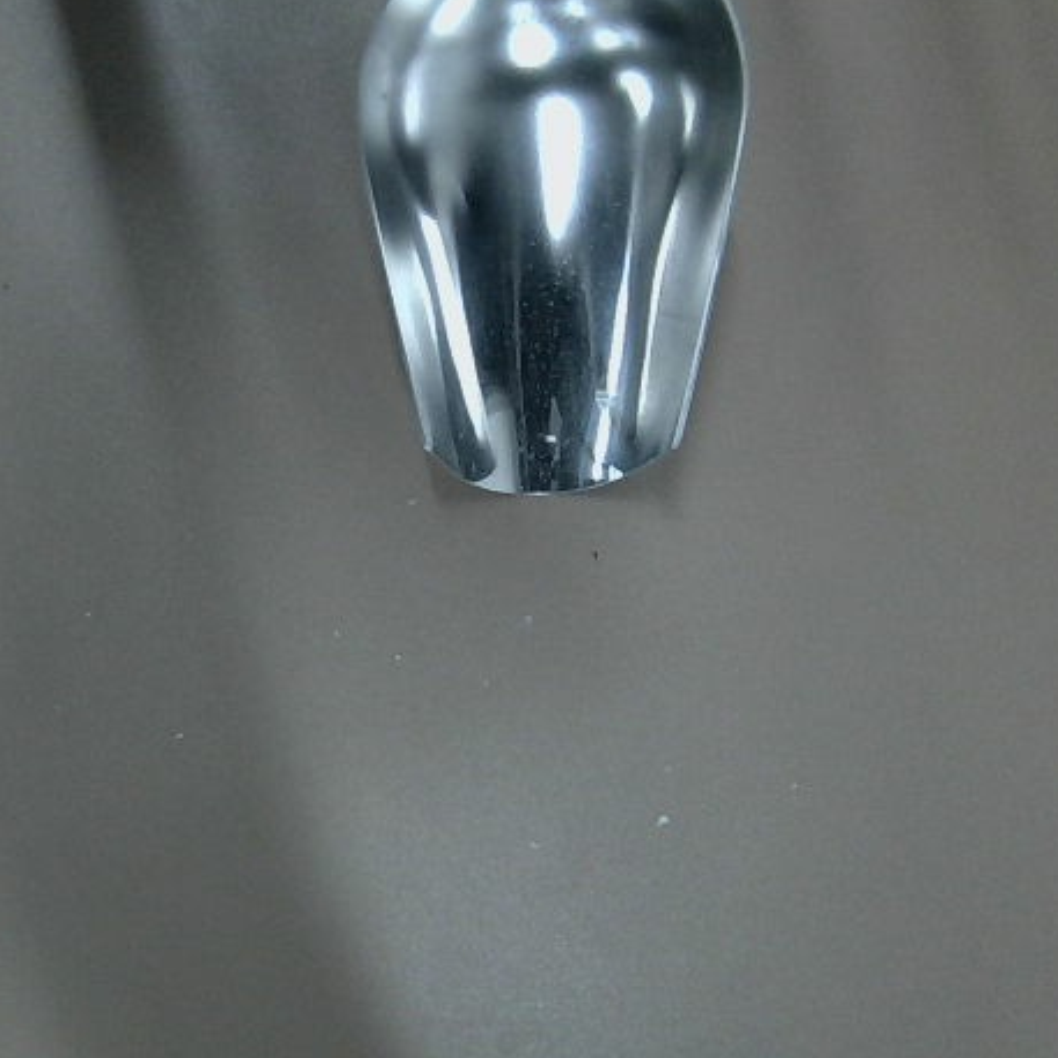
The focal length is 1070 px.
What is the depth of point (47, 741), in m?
0.311
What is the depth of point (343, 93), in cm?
30.6
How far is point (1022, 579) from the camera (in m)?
0.309
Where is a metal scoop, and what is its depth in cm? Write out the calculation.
Location: (554, 126)
Edge pixels: (380, 239), (723, 239)
Span in the image = 723 - 380 = 343 px
Real span ≈ 9.2 cm
Depth = focal length * real span / span in the image = 1070 * 9.2 / 343 = 28.7 cm
